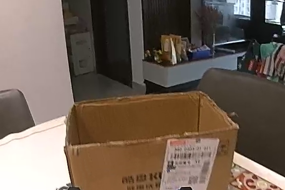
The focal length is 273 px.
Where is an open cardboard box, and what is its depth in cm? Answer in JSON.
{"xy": [150, 161], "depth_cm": 35.5}
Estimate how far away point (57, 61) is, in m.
1.534
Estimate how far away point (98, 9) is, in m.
3.396
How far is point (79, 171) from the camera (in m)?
0.350
